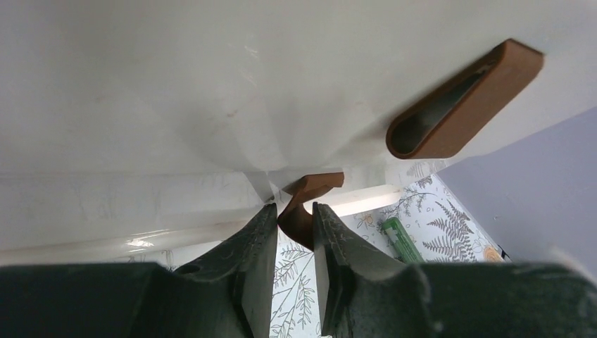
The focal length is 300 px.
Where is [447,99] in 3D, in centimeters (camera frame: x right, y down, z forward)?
(3.4, -1.7, 6.9)

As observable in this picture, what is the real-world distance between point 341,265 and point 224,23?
55 mm

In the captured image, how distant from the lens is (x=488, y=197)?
0.478 m

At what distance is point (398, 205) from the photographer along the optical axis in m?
0.356

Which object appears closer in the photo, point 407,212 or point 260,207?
point 260,207

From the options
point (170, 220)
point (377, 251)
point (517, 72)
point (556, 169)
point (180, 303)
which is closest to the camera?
point (180, 303)

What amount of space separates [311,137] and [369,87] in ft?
0.073

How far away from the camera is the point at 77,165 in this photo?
0.208 feet

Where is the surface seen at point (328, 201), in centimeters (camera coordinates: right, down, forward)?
(1.7, 1.7, 17.6)

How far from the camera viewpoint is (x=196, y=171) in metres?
0.083

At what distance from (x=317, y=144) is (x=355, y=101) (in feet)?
0.068

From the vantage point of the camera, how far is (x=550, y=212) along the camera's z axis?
440 mm

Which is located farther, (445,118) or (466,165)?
(466,165)

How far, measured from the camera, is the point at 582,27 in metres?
0.062

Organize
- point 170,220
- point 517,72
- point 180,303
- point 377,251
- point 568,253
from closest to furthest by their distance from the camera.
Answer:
point 180,303 → point 517,72 → point 377,251 → point 170,220 → point 568,253

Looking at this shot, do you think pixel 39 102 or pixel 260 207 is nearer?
pixel 39 102

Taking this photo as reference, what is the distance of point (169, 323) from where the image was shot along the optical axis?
0.036 m

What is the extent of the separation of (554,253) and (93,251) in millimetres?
605

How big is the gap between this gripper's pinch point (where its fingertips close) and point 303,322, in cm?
13.6

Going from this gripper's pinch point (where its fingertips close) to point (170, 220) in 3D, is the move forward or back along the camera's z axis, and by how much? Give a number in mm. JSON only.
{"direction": "back", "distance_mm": 34}

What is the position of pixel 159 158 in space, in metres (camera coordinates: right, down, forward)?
(-0.032, -0.003, 0.069)

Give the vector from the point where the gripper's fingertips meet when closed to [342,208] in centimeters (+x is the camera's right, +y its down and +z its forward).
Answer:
(2.8, 0.3, 3.6)

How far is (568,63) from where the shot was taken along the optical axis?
0.255ft

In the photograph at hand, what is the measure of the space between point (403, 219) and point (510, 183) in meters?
0.220

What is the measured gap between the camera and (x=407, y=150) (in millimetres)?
80

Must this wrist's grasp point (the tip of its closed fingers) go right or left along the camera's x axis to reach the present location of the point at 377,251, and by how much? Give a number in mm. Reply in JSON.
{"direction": "right", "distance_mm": 24}

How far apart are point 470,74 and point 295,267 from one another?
0.221 metres
